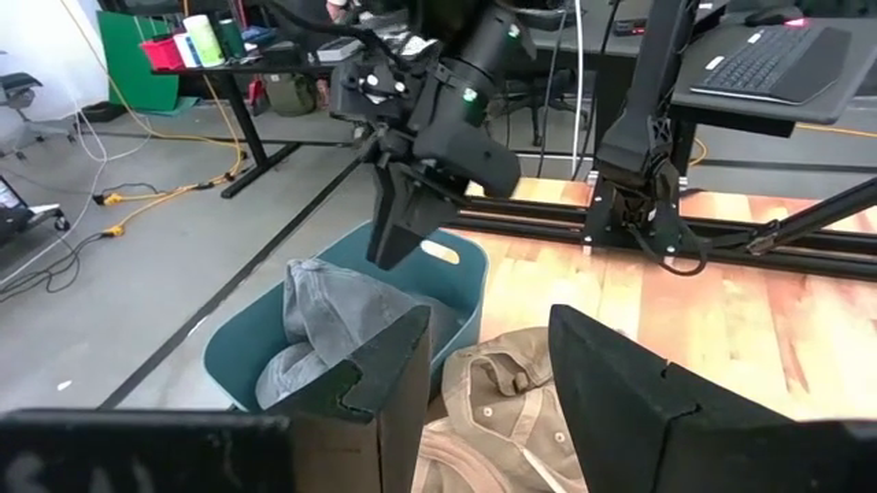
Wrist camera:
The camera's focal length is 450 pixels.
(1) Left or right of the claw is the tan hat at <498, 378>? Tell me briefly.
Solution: Confirmed: right.
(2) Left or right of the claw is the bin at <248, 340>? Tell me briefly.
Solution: Confirmed: left.
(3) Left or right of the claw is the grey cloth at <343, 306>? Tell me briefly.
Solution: Confirmed: left.
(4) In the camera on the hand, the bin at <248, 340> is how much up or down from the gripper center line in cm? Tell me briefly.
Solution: Moving 17.3 cm down aligns it.
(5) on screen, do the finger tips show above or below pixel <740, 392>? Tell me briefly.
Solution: The finger tips appear above pixel <740, 392> in the picture.
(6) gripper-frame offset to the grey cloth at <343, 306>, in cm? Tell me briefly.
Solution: You'd move 9.8 cm left, 12.2 cm down and 25.0 cm forward.
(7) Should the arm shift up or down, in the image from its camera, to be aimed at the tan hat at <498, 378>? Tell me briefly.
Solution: Down, in its own frame.
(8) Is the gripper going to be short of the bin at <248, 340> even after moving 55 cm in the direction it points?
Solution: No.
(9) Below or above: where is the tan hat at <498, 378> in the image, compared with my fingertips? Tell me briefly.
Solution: In the image, the tan hat at <498, 378> is below the fingertips.
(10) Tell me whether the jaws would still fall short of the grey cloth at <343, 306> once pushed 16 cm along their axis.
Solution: Yes.
